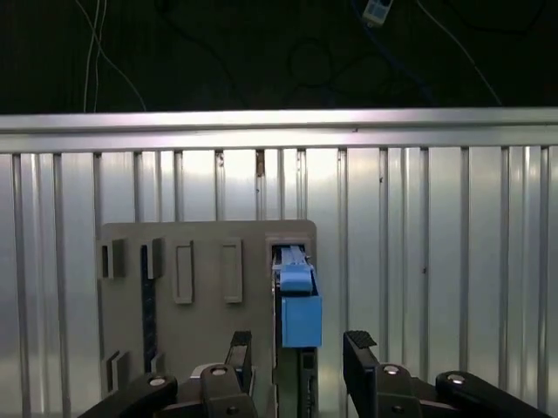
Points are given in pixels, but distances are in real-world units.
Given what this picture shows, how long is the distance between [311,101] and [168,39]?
1.698ft

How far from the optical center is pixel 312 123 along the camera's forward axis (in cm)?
33.4

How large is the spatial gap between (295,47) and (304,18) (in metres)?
0.10

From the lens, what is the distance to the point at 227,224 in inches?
12.96

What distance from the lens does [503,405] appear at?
0.311 ft

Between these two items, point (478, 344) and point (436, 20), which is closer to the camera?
point (478, 344)

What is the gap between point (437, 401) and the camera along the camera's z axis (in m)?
0.11

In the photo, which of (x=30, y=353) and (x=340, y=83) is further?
(x=340, y=83)

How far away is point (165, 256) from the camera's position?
32.8cm

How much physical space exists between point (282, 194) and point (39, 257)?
24.8 centimetres

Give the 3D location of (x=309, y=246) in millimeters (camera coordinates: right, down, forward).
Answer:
(30, 32, 324)

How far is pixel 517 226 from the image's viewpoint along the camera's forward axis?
336 millimetres

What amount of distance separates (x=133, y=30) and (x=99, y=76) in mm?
189

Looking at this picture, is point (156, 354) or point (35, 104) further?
point (35, 104)

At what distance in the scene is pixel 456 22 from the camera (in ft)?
3.73

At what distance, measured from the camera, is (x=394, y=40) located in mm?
1135

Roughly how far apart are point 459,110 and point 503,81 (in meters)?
1.05

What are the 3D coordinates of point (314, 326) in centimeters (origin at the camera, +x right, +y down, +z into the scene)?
(1.9, 5.9, 17.9)

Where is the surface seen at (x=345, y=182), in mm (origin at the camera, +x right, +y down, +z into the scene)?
(67, -30, 340)

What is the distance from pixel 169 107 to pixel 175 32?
9.76 inches

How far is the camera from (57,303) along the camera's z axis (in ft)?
1.11
